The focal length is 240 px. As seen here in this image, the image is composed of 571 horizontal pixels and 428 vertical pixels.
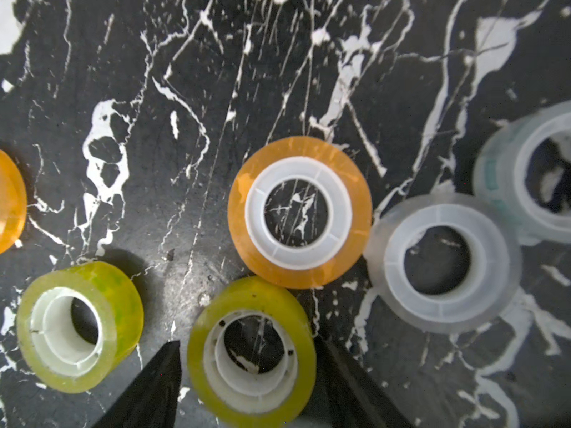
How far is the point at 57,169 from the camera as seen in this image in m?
0.102

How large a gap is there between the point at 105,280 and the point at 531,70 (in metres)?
0.177

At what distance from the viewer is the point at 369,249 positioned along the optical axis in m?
0.098

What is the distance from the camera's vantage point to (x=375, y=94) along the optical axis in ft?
0.324

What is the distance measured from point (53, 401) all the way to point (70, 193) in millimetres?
99

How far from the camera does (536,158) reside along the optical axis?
0.327 ft

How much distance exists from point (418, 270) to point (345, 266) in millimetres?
30

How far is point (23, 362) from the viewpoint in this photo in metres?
0.105

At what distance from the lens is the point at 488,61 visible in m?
0.098

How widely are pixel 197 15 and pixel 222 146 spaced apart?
0.175 feet

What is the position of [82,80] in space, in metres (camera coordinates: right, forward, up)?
(-0.095, 0.100, 0.059)

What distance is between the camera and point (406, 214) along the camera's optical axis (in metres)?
0.095

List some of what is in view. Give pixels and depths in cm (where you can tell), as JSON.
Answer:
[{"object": "orange roll", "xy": [299, 147], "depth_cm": 9.3}, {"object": "yellow-green roll", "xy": [251, 294], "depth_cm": 8.5}, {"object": "clear roll", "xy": [392, 259]}]

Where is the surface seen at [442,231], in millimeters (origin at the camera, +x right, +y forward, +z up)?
(58, 100, -6)

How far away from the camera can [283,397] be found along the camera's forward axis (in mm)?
88
